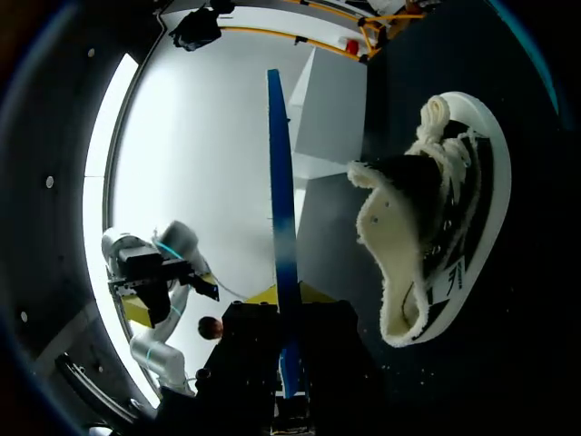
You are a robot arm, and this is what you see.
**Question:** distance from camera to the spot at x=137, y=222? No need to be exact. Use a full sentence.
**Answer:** In this image, the depth of the spot at x=137, y=222 is roughly 143 centimeters.

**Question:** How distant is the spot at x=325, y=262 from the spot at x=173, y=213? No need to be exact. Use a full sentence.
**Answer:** In the real scene, the spot at x=173, y=213 and the spot at x=325, y=262 are separated by 153 centimeters, point to point.

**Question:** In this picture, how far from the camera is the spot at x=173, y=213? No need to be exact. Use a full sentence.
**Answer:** The spot at x=173, y=213 sits 149 centimeters from the camera.

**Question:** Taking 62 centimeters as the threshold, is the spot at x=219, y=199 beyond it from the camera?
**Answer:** yes

